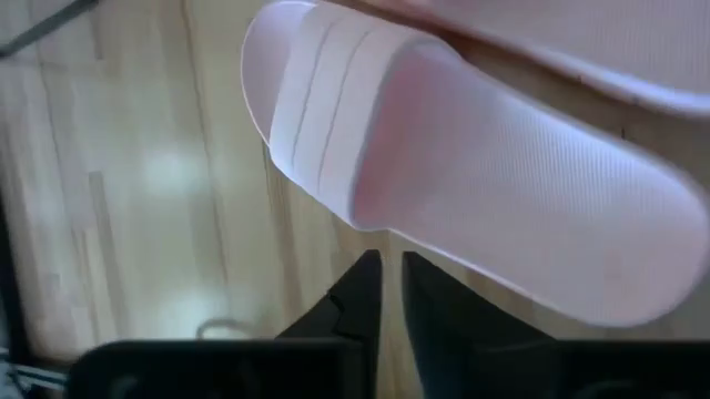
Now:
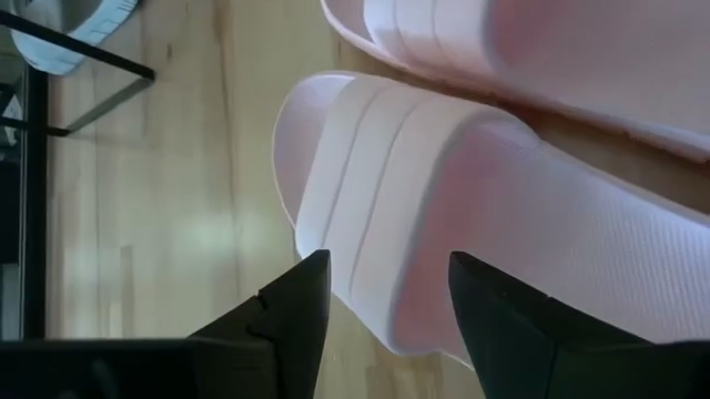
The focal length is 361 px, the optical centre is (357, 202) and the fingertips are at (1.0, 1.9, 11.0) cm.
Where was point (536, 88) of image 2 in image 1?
[462, 17]
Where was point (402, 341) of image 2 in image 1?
[360, 219]
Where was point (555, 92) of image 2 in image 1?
[476, 21]
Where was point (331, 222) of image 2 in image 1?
[299, 132]
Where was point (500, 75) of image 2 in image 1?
[436, 6]
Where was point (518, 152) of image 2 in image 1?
[446, 70]
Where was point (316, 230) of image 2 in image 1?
[288, 141]
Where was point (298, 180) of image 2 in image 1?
[269, 99]
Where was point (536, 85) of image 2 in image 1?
[462, 15]
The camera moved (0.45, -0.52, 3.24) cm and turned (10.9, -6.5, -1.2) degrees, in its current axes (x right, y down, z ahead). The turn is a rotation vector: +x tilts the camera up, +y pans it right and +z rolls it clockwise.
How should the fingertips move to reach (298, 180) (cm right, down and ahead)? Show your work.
Same point in image 1: (269, 99)
Lens distortion: small, but there's too little parallax to triangulate reliably
Estimated depth: about 20.5 cm
Right of the camera = (x - centre x) * depth / focal length = (298 - 357) * 20.5 / 361 = -3.4 cm
Down from the camera = (y - centre y) * depth / focal length = (180 - 202) * 20.5 / 361 = -1.2 cm
From the fingertips = (right, down, depth) - fingertips = (-3.4, -1.2, 20.5) - (1.0, 1.9, 11.0) = (-4.4, -3.1, 9.5) cm
Between the fingers? no
